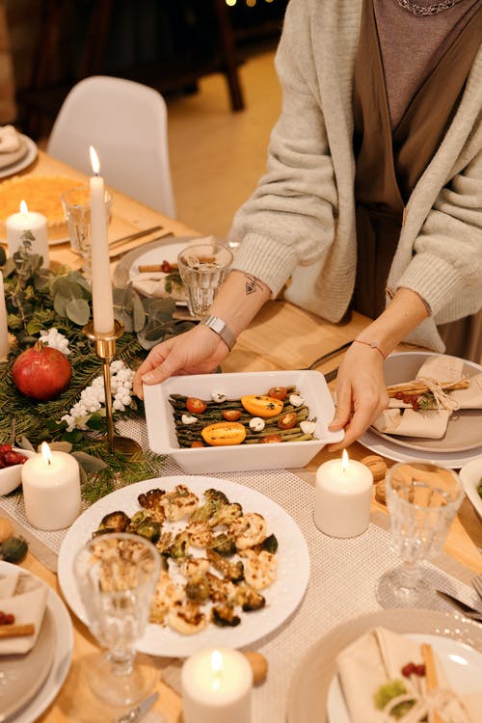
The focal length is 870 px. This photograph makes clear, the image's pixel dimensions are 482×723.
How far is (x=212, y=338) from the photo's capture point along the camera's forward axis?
1479mm

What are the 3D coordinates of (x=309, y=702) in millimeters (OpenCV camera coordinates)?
(73, 363, 929)

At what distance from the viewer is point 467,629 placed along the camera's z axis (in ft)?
3.34

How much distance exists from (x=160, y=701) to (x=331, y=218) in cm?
99

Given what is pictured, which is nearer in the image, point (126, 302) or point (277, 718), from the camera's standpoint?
point (277, 718)

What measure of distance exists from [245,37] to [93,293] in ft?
16.2

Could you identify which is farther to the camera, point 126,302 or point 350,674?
point 126,302

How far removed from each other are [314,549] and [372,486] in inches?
5.2

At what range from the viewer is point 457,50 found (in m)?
1.45

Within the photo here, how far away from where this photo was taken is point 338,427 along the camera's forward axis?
51.3 inches

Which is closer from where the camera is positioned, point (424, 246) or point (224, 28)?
point (424, 246)

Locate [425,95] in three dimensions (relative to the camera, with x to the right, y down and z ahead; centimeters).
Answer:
(32, -46, 152)

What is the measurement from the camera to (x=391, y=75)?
1.55 m

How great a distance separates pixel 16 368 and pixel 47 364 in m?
0.05

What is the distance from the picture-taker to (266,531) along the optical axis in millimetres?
1143

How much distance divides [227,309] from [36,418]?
0.38 metres

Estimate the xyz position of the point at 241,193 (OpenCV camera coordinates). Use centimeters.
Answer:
(0, -88, 457)

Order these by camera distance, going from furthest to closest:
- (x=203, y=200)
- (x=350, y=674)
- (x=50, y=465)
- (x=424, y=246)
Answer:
(x=203, y=200)
(x=424, y=246)
(x=50, y=465)
(x=350, y=674)

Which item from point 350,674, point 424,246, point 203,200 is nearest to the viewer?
point 350,674

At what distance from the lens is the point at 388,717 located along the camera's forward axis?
2.84 ft

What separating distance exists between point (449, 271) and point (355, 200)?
34cm

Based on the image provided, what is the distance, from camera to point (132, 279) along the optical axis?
69.2 inches

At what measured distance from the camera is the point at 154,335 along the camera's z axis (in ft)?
5.08
